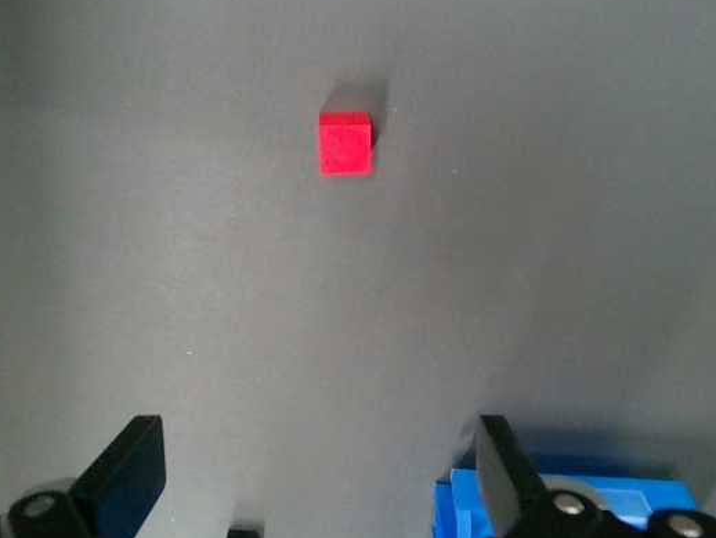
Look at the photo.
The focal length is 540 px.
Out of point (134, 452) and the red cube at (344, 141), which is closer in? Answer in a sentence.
In the comparison between point (134, 452) and the red cube at (344, 141), the closer to the camera is point (134, 452).
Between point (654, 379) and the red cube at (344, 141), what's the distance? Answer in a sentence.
As the crow flies, point (654, 379) to the red cube at (344, 141) is 39.8 centimeters.
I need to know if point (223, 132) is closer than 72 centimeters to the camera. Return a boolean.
true
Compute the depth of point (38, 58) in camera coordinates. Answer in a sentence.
Seen from the camera, point (38, 58) lies at a depth of 35.8 centimeters.
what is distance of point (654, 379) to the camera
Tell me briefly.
The range from the camera to point (654, 379) is 53.5 centimeters.
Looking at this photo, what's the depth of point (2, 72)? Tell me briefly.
Point (2, 72) lies at roughly 36.1 centimeters from the camera.
